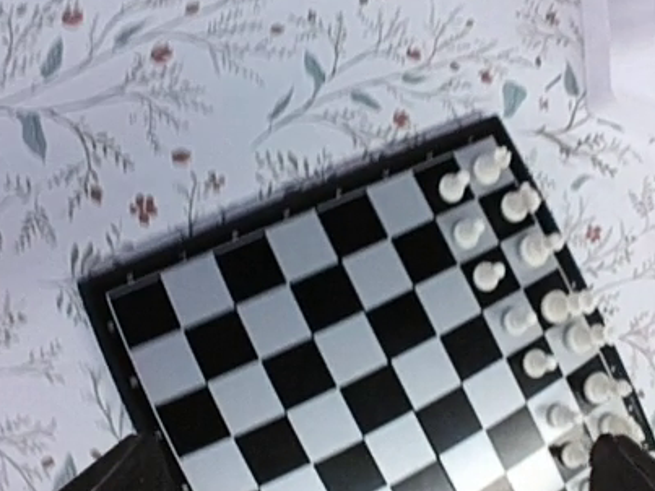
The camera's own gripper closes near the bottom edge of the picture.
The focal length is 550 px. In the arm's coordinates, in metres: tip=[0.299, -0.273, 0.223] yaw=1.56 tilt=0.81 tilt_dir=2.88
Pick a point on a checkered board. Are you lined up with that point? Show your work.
Checkered board: pixel (343, 408)
Where the gripper would land, going straight down: (281, 406)
Error right in the picture ≈ 0.033 m
Error up in the picture ≈ -0.001 m
Picture right, in the arm's axes = (cos(yaw), sin(yaw)) = (cos(1.56), sin(1.56)) = (0.011, 1.000)
Picture up, in the arm's axes = (-sin(yaw), cos(yaw)) = (-1.000, 0.011)
Move = error right * picture right + error up * picture up = 0.033 * (0.011, 1.000) + (-0.001) * (-1.000, 0.011) = (0.001, 0.033) m
Target = tip + move = (0.299, -0.273) + (0.001, 0.033) = (0.300, -0.240) m
Distance to move = sqrt(0.001^2 + 0.033^2) = 0.033 m
Lined up (within 0.02 m)? 0.033 >= 0.02, so no
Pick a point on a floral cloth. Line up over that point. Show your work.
Floral cloth: pixel (142, 34)
Where the gripper would land, going straight down: (281, 406)
Error right in the picture ≈ -0.105 m
Error up in the picture ≈ 0.227 m
Picture right, in the arm's axes = (cos(yaw), sin(yaw)) = (cos(1.56), sin(1.56)) = (0.011, 1.000)
Picture up, in the arm's axes = (-sin(yaw), cos(yaw)) = (-1.000, 0.011)
Move = error right * picture right + error up * picture up = -0.105 * (0.011, 1.000) + 0.227 * (-1.000, 0.011) = (-0.228, -0.103) m
Target = tip + move = (0.299, -0.273) + (-0.228, -0.103) = (0.071, -0.376) m
Distance to move = sqrt((-0.228)^2 + (-0.103)^2) = 0.250 m
Lined up before moving (within 0.02 m)? 0.250 >= 0.02, so no
